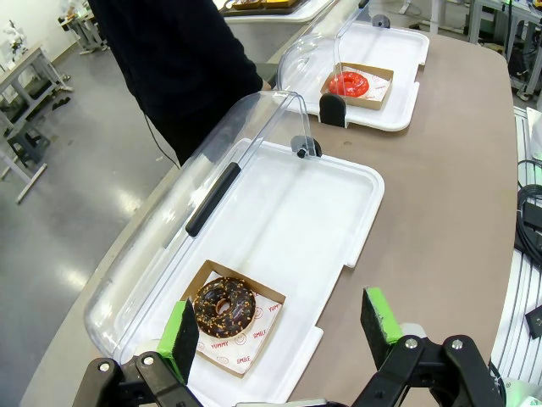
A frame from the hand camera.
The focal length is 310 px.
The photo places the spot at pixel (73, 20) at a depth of 360 cm.
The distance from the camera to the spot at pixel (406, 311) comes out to 39 cm.
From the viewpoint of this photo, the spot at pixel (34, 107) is 317 cm away.
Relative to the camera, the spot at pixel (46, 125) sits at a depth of 297 cm.
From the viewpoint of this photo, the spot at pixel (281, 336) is 40 cm away.
